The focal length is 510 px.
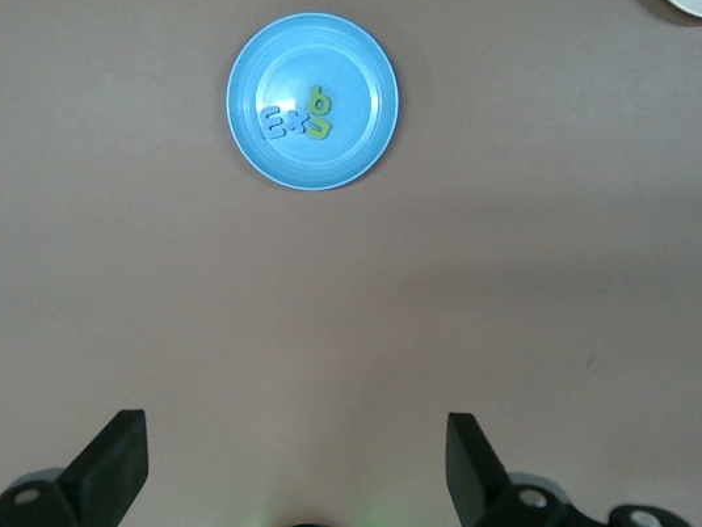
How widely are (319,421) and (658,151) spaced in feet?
1.811

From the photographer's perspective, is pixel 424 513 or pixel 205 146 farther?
pixel 424 513

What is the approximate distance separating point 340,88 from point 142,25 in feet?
0.807

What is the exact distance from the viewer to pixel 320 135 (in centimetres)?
60.7

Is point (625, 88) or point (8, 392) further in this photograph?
point (8, 392)

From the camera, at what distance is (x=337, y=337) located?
0.674m

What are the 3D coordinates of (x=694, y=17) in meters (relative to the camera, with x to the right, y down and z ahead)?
(0.397, -0.285, 0.594)

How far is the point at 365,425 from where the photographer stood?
2.309 feet

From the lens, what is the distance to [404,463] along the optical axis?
71.8cm

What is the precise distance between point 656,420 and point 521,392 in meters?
0.191

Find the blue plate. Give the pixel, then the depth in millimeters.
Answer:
[343,53], 582 millimeters

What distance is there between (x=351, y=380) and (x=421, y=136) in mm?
331

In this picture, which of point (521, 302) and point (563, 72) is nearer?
point (563, 72)

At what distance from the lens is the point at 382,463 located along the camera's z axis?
2.354 ft

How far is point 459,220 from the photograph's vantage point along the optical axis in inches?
25.27

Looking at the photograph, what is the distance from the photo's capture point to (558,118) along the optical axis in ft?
2.022

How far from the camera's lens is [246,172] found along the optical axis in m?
0.621

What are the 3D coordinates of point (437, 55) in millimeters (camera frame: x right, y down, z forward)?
(102, -245, 596)
